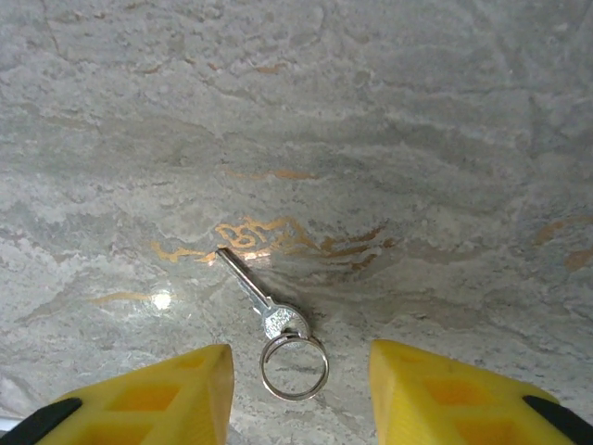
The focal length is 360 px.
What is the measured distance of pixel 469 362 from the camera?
4.00 inches

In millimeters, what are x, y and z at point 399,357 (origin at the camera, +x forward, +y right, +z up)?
(80, 23, -30)

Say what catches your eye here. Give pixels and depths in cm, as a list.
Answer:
- key [270,311]: 11.4 cm

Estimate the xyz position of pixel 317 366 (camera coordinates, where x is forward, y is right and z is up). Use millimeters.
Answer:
(117, 6, -46)

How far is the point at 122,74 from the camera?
0.343 ft

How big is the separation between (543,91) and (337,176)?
0.049 metres

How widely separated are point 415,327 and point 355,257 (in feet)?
0.088

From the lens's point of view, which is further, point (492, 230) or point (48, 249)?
point (48, 249)

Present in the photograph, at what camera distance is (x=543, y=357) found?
0.095 metres

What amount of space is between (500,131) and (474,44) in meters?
0.020

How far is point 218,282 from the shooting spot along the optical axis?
0.117 metres

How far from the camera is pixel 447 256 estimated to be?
0.094 metres

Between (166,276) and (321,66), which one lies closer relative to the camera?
(321,66)

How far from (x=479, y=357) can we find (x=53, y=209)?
0.147 m

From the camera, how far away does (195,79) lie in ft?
0.324

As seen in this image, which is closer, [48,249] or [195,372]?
[195,372]

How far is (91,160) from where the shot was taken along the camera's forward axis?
0.117 meters

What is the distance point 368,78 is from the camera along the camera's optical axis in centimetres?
8.7
